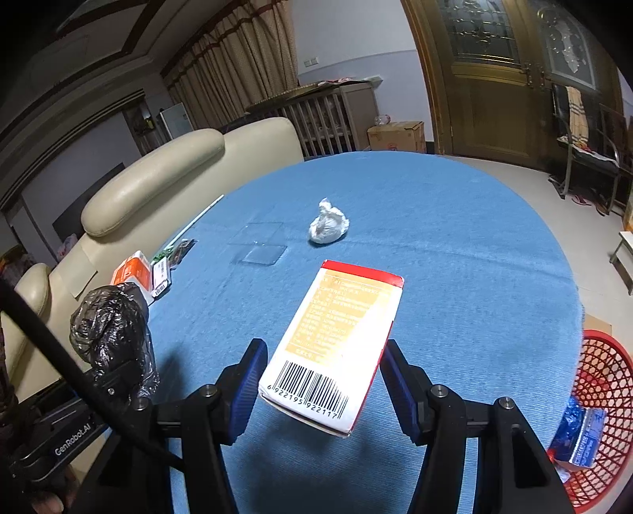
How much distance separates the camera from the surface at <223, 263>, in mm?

402 mm.

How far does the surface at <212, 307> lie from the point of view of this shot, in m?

0.323 m.

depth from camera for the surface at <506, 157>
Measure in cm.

165.7 cm.

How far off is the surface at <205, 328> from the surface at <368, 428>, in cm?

23.9 cm.

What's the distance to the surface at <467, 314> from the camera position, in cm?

20.6 cm.

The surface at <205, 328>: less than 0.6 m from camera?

Yep.

